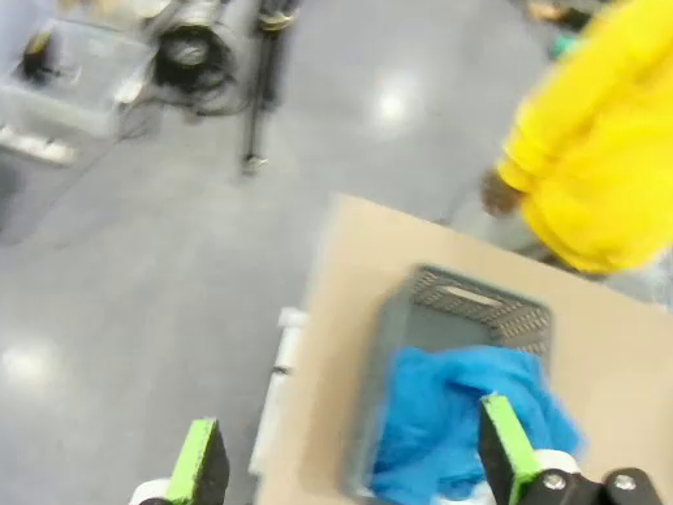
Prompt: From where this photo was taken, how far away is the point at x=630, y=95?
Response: 2.1 feet.

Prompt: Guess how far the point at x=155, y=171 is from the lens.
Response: 5.2 feet.

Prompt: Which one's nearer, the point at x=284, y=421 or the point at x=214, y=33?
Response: The point at x=284, y=421.

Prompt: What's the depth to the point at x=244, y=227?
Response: 5.2 feet.

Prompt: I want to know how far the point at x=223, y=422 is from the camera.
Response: 4.4 feet.

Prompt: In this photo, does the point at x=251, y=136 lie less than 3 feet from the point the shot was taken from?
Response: No.

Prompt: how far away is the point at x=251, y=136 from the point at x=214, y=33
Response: 2.2 feet.

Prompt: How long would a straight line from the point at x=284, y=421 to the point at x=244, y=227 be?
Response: 3.5 feet.

